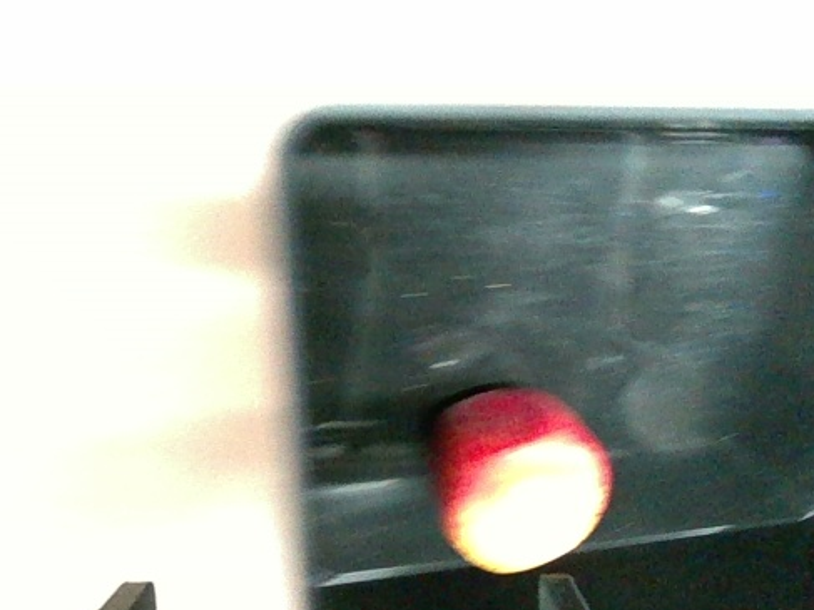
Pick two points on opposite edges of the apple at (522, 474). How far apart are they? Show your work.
Physical size ~ 7.8 cm
Endpoints: (505, 388), (540, 565)
Size in pixels = sqrt((540 - 505)**2 + (565 - 388)**2) = 180 px
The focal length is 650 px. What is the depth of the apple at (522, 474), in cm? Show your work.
Depth = focal length * physical size / size in pixels = 650 * 7.8 / 180 = 28.2 cm
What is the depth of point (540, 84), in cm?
26.5
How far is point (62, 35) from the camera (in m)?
0.227
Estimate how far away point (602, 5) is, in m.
0.259
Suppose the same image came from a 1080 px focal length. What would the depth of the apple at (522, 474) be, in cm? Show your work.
Depth = focal length * physical size / size in pixels = 1080 * 7.8 / 180 = 46.8 cm
